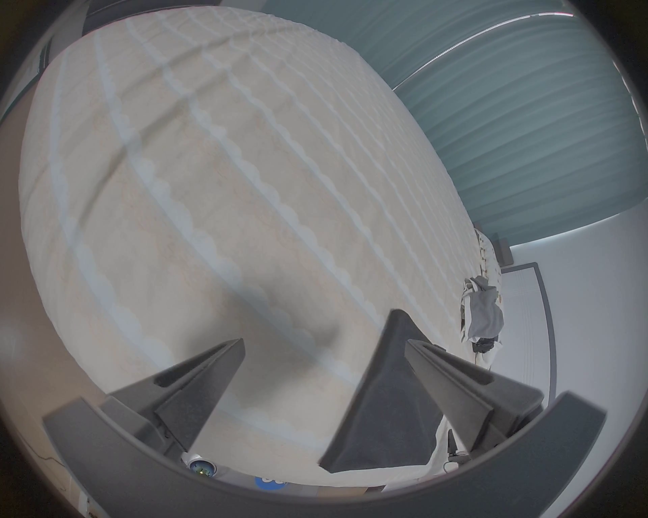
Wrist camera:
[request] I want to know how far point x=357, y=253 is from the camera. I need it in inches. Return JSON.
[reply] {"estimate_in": 8.2}
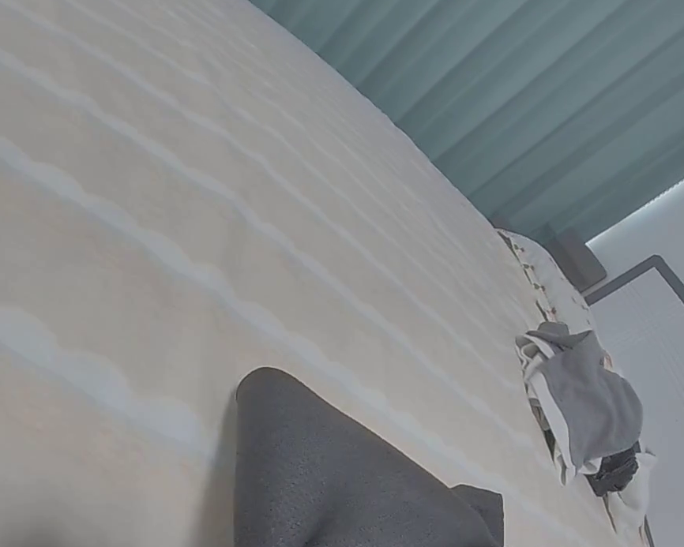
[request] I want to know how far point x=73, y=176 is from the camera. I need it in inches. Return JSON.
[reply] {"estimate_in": 6.4}
